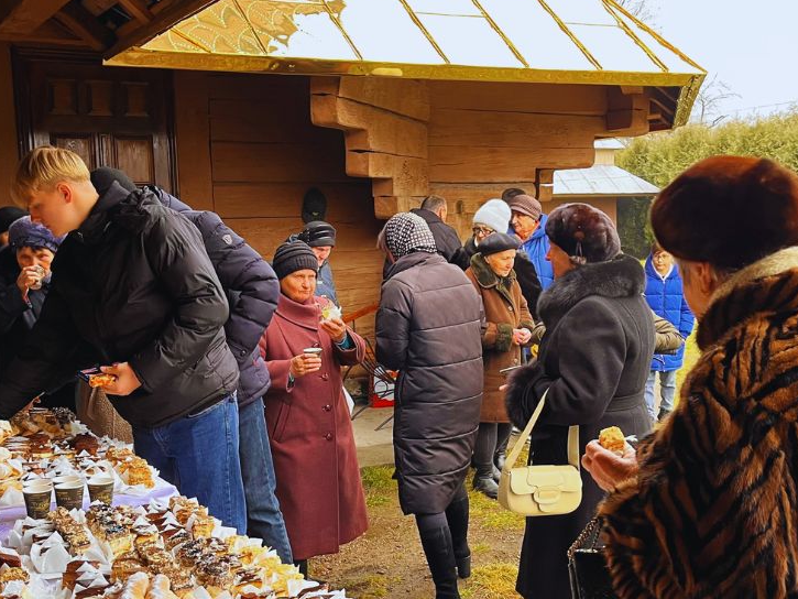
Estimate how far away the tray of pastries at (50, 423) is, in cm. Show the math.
Opposite edges: (10, 422), (85, 426)
True size: about 31.2 cm
Size in pixels = sqrt((85 - 10)^2 + (426 - 422)^2) = 75 px
Focal length: about 910 px
Distance = focal length * true size / size in pixels = 910 * 31.2 / 75 = 378.6 cm
